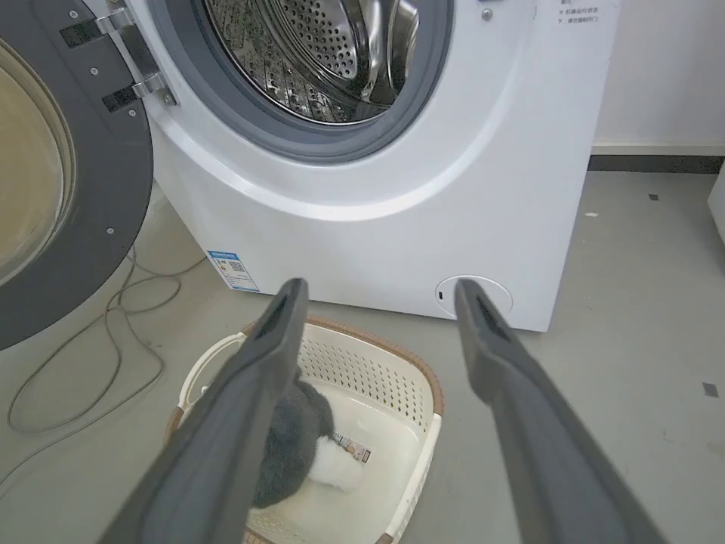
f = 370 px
pixel [246, 99] further than 30 cm from cam
Answer yes or no. Answer: yes
I'd like the distance from the camera to pixel [50, 511]. Answer: That's 55.4 cm.
Say the depth of pixel [344, 362]. Answer: 54.2 cm or so.
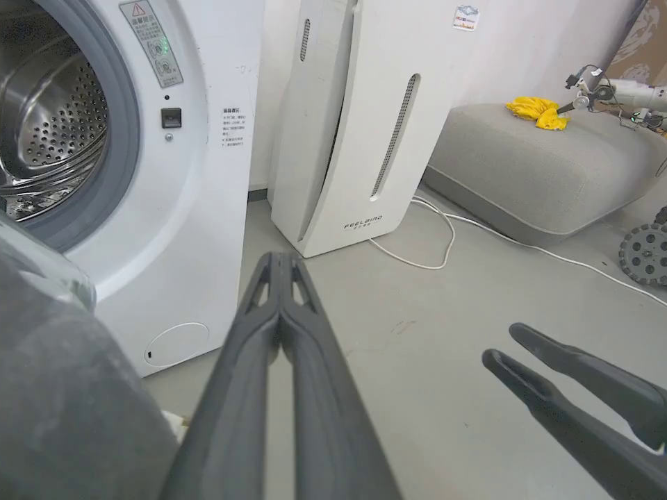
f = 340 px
pixel [466, 197] further than 90 cm from cam
Answer yes or no. Answer: yes
I'd like the distance from the camera to pixel [408, 482]. Answer: That's 57.3 cm.
Say the depth of pixel [520, 107]. Answer: 128.6 cm or so.
